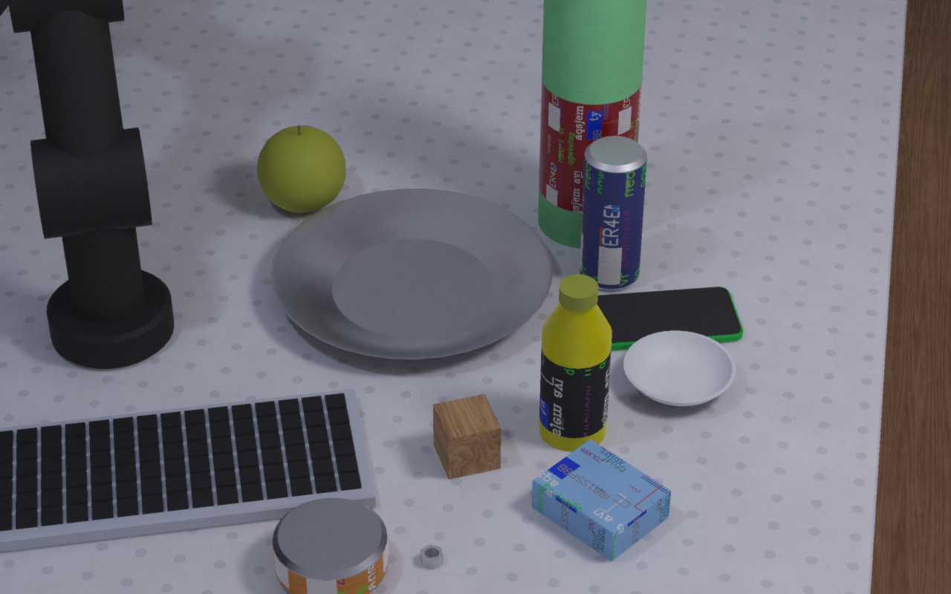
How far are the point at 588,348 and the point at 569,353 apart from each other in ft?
0.048

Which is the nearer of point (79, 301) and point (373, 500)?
point (373, 500)

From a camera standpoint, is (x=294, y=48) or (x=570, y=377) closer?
(x=570, y=377)

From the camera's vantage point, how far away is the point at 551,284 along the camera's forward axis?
1762mm

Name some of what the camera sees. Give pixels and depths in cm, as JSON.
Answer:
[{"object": "can", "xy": [613, 211], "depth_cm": 169.7}, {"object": "keyboard", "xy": [179, 468], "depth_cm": 154.9}]

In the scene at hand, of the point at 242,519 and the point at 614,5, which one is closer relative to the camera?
the point at 242,519

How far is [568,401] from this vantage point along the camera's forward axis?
1.557m

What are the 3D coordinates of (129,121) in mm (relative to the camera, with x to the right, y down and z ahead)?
(-343, -174, 1968)

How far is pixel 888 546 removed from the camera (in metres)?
2.764

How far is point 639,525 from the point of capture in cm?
150.0

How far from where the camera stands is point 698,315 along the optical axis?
1715mm

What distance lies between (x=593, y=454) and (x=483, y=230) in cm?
32.9

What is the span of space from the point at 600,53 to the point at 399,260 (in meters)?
0.268

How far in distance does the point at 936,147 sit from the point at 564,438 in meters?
2.139

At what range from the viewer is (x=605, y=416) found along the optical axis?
62.48 inches

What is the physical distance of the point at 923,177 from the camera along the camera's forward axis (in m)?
3.474

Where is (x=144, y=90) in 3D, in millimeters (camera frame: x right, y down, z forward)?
(-336, -210, 2014)

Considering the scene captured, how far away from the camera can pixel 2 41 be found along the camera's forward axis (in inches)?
82.24
